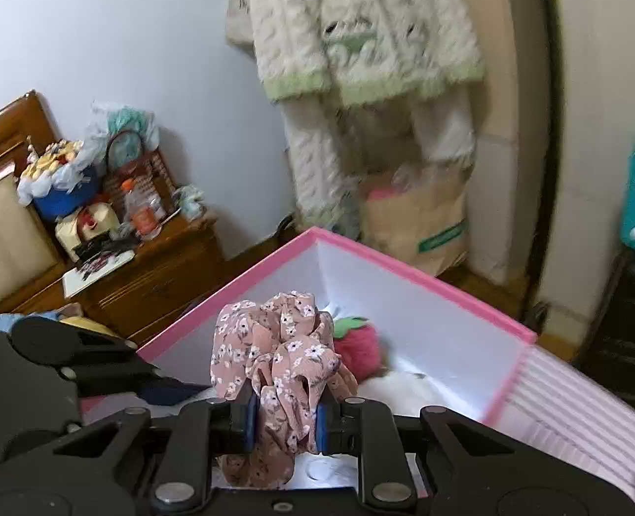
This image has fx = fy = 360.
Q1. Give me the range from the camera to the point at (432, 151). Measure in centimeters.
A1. 103.3 centimeters

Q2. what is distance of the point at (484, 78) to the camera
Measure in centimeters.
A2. 87.8 centimeters

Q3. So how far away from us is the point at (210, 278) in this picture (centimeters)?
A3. 103.0 centimeters

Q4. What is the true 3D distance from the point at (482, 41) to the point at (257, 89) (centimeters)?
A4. 81.4 centimeters

